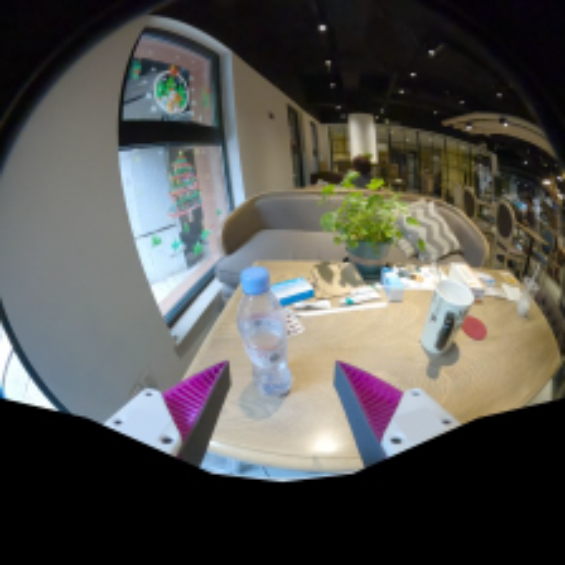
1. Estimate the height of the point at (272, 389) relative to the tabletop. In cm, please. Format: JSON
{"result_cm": 2.3}
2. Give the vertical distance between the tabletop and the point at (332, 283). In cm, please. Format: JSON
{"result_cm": 1.8}
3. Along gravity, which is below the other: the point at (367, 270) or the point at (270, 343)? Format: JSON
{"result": "point at (367, 270)"}
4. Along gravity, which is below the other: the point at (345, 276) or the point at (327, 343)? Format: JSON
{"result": "point at (327, 343)"}
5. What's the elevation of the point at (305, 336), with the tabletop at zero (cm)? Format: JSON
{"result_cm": 0.0}
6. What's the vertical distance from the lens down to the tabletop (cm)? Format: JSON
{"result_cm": 33.1}
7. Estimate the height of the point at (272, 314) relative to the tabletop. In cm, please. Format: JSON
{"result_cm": 17.2}
